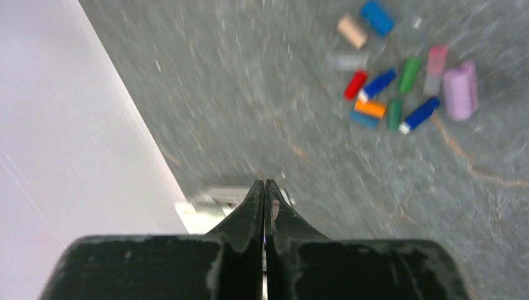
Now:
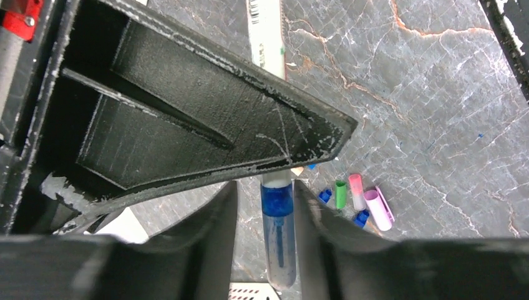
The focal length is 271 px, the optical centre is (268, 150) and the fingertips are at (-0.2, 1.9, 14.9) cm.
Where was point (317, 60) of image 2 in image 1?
out of view
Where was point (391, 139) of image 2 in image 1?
out of view
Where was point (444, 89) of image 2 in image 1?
out of view
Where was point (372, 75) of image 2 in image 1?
out of view
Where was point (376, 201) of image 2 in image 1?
[462, 78]
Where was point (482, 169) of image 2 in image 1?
out of view
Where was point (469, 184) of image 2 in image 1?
out of view
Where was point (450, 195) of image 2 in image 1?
out of view
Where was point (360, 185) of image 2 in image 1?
[441, 61]
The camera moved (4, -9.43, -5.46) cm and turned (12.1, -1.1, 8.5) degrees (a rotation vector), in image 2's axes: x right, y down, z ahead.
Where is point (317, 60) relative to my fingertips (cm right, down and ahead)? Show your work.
Same point in image 1: out of view, so can't triangulate
Estimated depth: about 26.5 cm
Right of the camera = (x - centre x) * depth / focal length = (317 - 268) * 26.5 / 271 = 4.8 cm
Down from the camera = (y - centre y) * depth / focal length = (60 - 150) * 26.5 / 271 = -8.8 cm
From the fingertips = (right, down, depth) - fingertips = (4.8, -8.8, 26.5) - (-0.2, 1.9, 14.9) = (5.0, -10.7, 11.6) cm
Would the fingertips close on that exact spot? no
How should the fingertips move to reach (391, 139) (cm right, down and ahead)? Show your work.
Same point in image 1: out of view, so can't triangulate
Estimated depth: about 25.8 cm
Right of the camera = (x - centre x) * depth / focal length = (391 - 268) * 25.8 / 271 = 11.7 cm
Down from the camera = (y - centre y) * depth / focal length = (139 - 150) * 25.8 / 271 = -1.0 cm
From the fingertips = (right, down, depth) - fingertips = (11.7, -1.0, 25.8) - (-0.2, 1.9, 14.9) = (11.9, -2.9, 10.9) cm
Would the fingertips close on that exact spot? no
